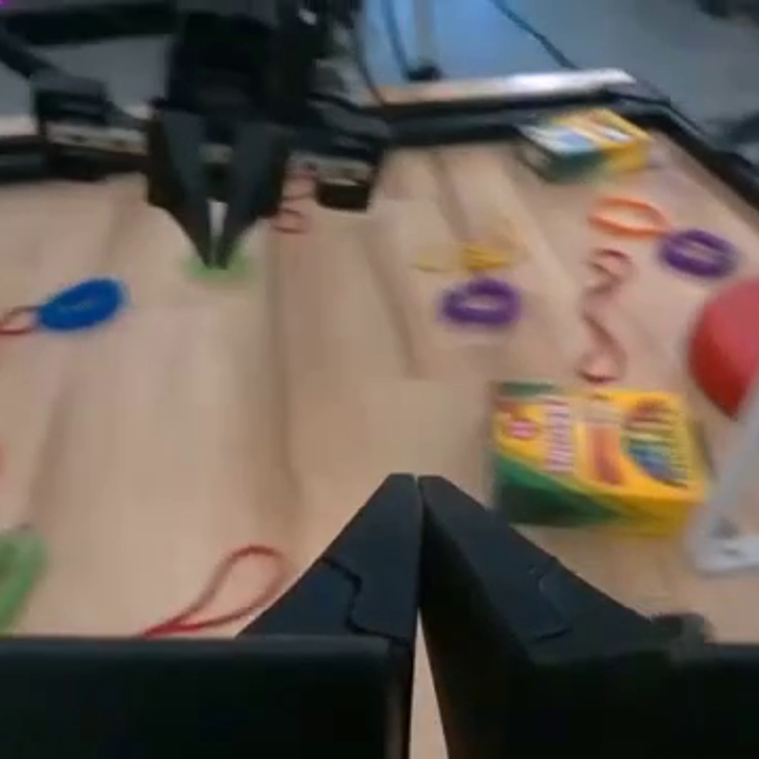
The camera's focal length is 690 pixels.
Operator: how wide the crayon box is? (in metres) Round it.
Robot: 0.10 m
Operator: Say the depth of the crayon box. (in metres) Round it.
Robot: 0.32 m
